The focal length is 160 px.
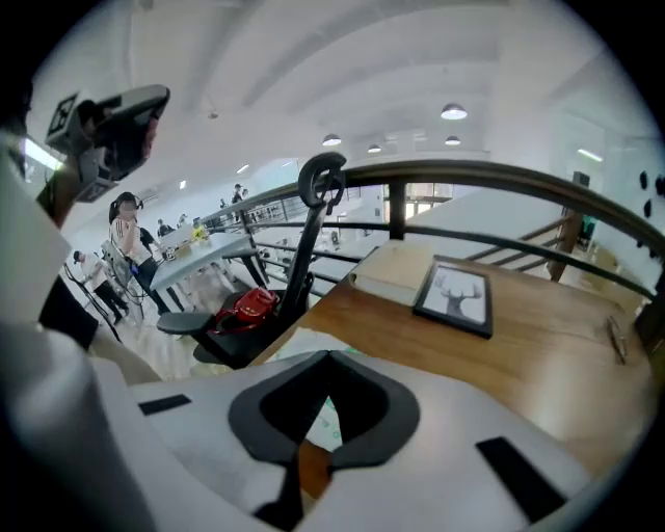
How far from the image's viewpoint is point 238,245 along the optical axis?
42.58 inches

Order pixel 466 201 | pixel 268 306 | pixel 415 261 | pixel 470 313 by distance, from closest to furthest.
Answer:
pixel 470 313 < pixel 415 261 < pixel 268 306 < pixel 466 201

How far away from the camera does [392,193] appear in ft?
1.66

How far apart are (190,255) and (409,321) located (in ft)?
4.94

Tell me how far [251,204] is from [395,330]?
1297 mm

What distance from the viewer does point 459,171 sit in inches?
13.12

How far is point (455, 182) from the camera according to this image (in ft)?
1.18

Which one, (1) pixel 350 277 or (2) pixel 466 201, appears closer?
(1) pixel 350 277

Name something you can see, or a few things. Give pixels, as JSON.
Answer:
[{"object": "wet wipes pack", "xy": [324, 418]}]

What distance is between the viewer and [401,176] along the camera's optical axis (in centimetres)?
44.7

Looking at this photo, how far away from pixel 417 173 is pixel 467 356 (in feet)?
1.64

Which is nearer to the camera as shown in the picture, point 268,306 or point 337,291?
point 337,291

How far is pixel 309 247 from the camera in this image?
1.194 feet

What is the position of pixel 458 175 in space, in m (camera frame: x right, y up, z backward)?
(0.366, 0.276, -0.340)

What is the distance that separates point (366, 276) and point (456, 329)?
0.20 m

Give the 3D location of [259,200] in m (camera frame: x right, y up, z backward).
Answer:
(-0.519, 0.498, -1.000)

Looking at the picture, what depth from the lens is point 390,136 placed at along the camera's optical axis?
454.6cm

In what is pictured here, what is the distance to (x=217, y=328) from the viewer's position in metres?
0.69
